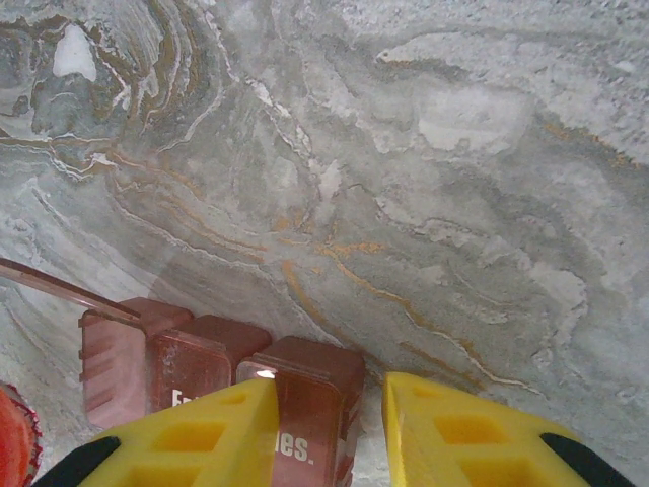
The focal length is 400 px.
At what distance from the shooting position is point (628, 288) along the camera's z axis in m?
0.08

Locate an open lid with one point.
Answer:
[51,279]

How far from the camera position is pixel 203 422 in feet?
0.23

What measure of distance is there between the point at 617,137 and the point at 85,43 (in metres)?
0.16

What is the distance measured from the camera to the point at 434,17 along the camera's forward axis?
9.2 centimetres

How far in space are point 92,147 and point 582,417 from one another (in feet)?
0.55

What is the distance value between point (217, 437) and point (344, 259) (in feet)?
0.18

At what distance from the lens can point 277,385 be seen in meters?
0.10

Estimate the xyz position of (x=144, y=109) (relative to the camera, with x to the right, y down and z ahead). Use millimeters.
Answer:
(-59, -44, 127)

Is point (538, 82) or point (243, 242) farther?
point (243, 242)

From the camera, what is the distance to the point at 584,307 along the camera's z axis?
0.287 ft

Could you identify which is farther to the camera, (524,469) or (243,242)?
(243,242)

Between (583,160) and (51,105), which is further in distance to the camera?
(51,105)

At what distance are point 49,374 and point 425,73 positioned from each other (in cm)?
18.0

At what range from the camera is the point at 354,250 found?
106mm

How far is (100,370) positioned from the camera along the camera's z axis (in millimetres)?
116

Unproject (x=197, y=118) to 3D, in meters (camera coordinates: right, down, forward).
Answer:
(-0.039, -0.038, 0.120)

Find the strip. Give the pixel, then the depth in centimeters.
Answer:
[203,365], 10.3 centimeters

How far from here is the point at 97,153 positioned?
5.40 inches
